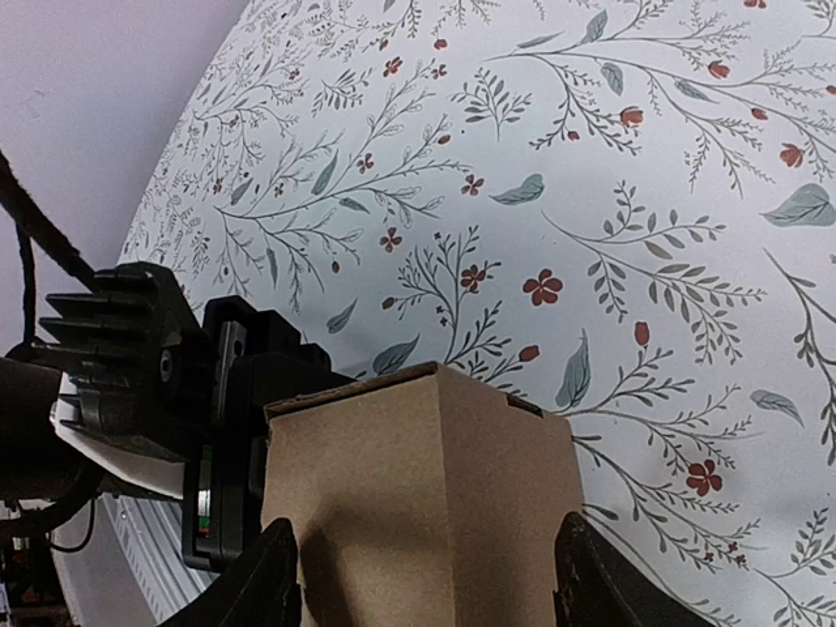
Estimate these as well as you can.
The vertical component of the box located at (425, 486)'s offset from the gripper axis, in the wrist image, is 1.9 cm up.
